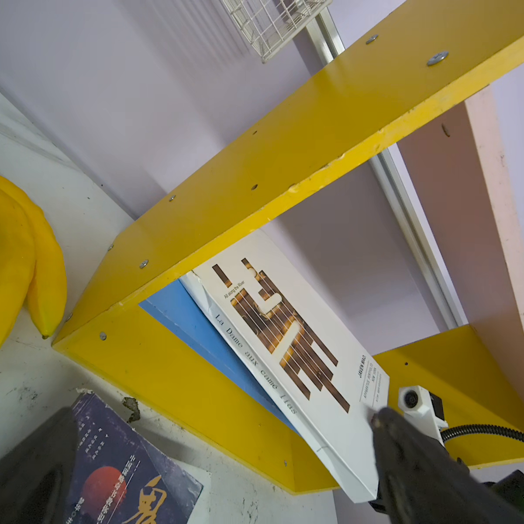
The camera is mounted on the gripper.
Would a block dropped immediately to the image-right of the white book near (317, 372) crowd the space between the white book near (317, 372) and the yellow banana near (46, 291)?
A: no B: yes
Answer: A
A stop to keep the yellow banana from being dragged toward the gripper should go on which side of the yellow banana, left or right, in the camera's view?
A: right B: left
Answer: A
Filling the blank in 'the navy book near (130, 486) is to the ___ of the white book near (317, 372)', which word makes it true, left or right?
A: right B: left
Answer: B
